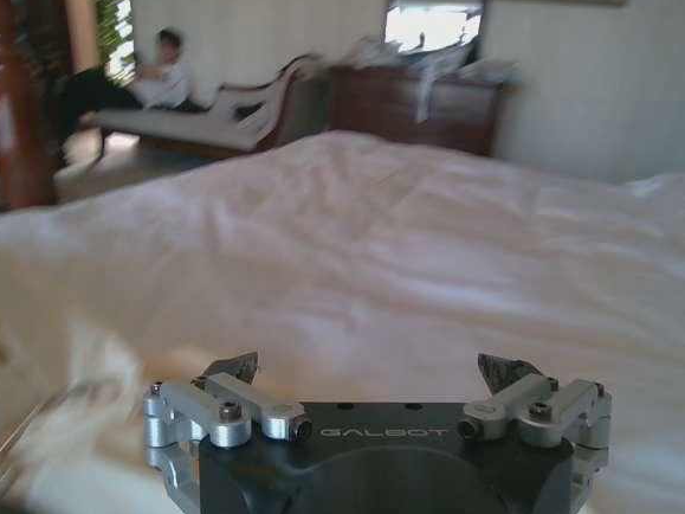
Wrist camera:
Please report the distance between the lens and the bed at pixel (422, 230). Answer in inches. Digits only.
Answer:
32.1
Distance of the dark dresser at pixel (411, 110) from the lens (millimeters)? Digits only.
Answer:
3082
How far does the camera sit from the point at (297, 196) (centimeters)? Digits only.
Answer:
94.3
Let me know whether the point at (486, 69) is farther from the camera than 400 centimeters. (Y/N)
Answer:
N.
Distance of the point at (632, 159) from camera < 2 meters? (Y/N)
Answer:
N.
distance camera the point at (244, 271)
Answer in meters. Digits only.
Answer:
0.616
